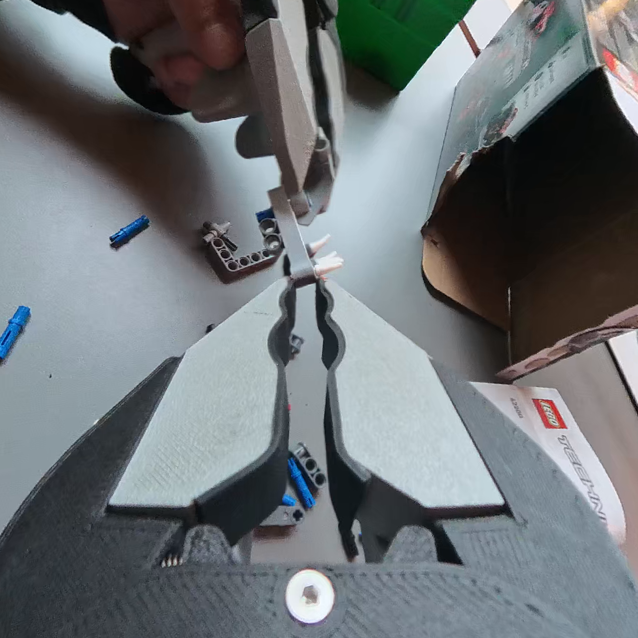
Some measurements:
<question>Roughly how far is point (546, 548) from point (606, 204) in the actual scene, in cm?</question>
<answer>30.4</answer>
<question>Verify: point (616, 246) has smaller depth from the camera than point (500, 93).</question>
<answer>Yes.</answer>
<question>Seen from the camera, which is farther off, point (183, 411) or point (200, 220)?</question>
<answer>point (200, 220)</answer>
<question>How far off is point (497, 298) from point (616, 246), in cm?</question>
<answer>8.4</answer>
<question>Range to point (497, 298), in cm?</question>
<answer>32.5</answer>
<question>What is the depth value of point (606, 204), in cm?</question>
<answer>28.7</answer>
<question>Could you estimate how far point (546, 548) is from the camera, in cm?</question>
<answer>6.0</answer>
